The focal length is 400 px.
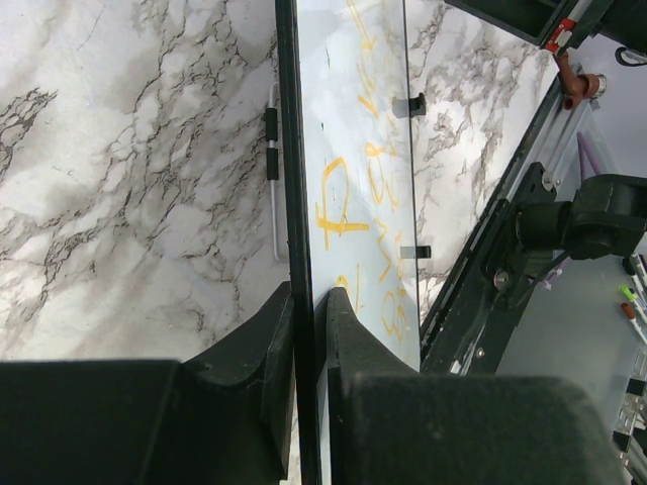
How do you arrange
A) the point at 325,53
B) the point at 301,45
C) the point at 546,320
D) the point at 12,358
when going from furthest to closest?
the point at 546,320 → the point at 12,358 → the point at 325,53 → the point at 301,45

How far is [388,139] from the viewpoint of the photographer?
0.274m

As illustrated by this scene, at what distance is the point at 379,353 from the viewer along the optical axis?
0.281 feet

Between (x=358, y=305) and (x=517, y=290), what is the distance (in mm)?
428

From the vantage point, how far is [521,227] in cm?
51.6

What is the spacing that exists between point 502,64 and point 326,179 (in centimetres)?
50.3

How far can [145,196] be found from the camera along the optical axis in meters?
0.281

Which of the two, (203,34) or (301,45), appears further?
(203,34)

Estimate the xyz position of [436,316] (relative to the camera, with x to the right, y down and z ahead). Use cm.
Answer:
(12.6, 8.0, 45.5)

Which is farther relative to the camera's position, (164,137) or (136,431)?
(164,137)

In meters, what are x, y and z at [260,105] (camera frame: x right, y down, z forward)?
(-0.055, -0.119, 0.331)

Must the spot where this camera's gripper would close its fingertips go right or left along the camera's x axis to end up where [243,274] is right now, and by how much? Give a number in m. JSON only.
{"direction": "left", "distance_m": 0.061}

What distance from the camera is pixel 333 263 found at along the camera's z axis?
14.6 centimetres

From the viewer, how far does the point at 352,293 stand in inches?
6.70

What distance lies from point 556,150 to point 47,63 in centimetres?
64.1

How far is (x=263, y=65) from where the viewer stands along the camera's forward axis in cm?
33.3

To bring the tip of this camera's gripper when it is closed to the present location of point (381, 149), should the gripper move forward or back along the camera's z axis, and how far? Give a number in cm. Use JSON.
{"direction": "forward", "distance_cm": 9.9}

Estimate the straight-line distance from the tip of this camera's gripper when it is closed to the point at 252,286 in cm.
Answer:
18.7

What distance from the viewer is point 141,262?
0.280 metres

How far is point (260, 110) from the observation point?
1.086ft

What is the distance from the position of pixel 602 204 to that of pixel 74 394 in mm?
510

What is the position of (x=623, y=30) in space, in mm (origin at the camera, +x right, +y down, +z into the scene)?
(192, -140, 254)

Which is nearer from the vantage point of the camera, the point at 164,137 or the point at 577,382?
the point at 164,137

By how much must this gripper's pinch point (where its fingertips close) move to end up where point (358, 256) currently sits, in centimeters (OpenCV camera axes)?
(2.1, -1.5, 3.3)

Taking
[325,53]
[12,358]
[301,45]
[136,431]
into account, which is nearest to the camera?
[136,431]

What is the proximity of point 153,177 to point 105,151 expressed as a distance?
0.034 meters

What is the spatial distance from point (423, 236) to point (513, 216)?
0.165m
